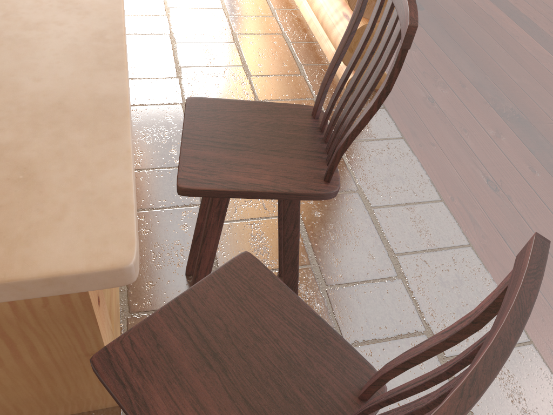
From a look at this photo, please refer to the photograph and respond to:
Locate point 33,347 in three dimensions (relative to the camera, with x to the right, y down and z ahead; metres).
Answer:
(-0.63, 0.36, 1.24)

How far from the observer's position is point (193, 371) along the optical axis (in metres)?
0.87

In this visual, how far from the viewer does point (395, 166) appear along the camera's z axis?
2670 mm

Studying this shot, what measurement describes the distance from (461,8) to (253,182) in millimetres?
3884

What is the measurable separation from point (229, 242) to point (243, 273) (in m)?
1.14

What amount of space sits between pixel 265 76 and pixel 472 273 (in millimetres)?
1771

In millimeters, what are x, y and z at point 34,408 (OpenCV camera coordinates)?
(-757, 630, 1500)

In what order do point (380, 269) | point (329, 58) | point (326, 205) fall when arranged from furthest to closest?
point (329, 58), point (326, 205), point (380, 269)

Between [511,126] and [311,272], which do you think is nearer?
[311,272]

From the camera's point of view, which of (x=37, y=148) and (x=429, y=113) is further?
(x=429, y=113)

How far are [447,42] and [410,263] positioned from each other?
234cm

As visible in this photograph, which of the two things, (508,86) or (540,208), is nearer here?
(540,208)

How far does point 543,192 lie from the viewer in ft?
8.78

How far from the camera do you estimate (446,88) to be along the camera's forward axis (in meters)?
3.31

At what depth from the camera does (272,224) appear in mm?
2270

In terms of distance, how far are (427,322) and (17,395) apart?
1.52 meters

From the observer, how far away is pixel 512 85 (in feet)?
11.3

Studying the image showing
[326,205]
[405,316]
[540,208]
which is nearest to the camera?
[405,316]

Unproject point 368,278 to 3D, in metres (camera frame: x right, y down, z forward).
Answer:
(0.41, 0.31, 2.13)

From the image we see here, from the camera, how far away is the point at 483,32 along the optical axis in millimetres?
3997

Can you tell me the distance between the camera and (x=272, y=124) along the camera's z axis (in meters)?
1.39

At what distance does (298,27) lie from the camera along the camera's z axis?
3651 mm

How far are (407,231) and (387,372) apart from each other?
1638 mm
